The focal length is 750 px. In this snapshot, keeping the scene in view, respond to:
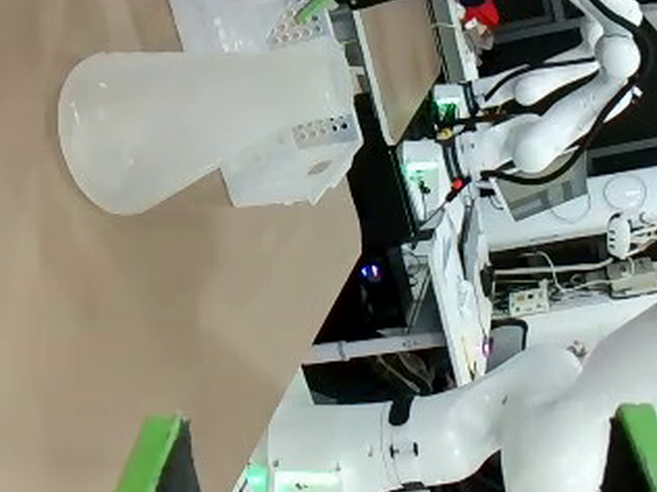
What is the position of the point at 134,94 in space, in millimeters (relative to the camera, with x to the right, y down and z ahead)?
(-115, -88, 426)

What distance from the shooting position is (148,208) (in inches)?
18.96

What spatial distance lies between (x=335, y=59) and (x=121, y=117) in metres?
0.13

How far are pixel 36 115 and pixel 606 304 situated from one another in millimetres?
4798

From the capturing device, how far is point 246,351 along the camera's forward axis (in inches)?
24.41

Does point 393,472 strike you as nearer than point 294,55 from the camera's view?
No

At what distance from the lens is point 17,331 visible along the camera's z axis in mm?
368

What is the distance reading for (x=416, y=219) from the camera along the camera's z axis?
2.00 metres

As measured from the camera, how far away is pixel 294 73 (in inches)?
15.90

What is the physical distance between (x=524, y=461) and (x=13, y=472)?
58.3 cm

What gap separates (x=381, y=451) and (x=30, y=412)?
56.2cm

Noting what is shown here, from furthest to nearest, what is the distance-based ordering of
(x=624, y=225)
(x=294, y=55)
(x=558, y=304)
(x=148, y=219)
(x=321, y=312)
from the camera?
(x=558, y=304) > (x=624, y=225) > (x=321, y=312) > (x=148, y=219) > (x=294, y=55)

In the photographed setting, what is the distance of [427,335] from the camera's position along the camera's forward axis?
2111 millimetres

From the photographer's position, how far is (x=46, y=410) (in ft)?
1.24

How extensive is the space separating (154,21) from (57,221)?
0.713 ft

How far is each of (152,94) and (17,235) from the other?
0.11 metres

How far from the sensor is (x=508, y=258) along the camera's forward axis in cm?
487.2

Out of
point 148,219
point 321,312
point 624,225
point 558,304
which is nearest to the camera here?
point 148,219

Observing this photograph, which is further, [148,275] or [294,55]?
[148,275]

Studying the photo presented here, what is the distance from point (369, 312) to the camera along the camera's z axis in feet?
9.48

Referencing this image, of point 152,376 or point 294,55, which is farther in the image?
point 152,376

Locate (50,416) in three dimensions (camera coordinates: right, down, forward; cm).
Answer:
(-15.0, 9.1, 37.9)

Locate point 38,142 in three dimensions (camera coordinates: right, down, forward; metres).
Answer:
(-0.167, -0.058, 0.408)
